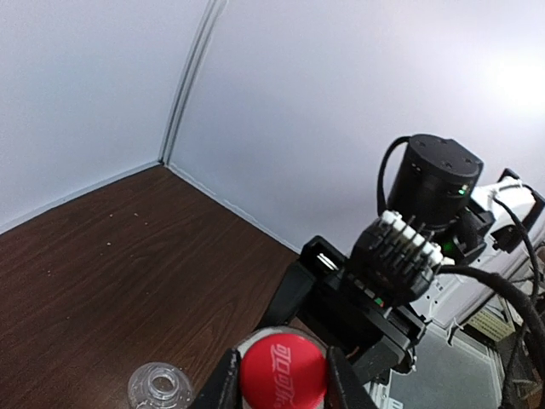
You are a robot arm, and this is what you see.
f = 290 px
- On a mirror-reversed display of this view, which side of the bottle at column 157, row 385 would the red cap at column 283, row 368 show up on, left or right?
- Left.
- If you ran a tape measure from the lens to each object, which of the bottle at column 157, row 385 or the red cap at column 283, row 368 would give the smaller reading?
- The red cap.
